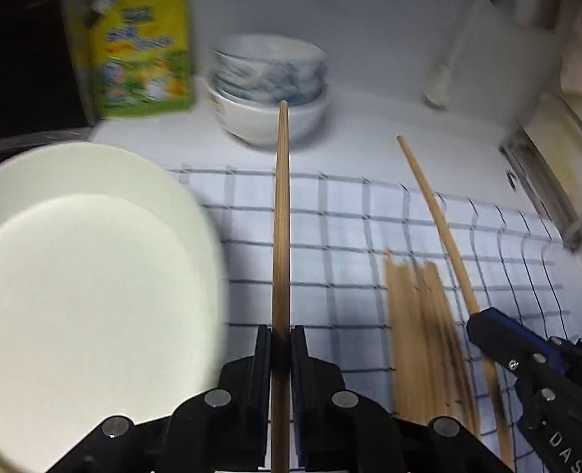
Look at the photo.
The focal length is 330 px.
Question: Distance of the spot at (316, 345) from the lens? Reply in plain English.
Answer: The spot at (316, 345) appears at a camera distance of 259 millimeters.

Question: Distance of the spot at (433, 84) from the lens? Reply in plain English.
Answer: The spot at (433, 84) appears at a camera distance of 414 millimeters.

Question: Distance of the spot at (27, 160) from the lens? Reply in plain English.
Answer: The spot at (27, 160) appears at a camera distance of 223 millimeters.

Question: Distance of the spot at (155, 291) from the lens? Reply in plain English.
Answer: The spot at (155, 291) appears at a camera distance of 236 millimeters.

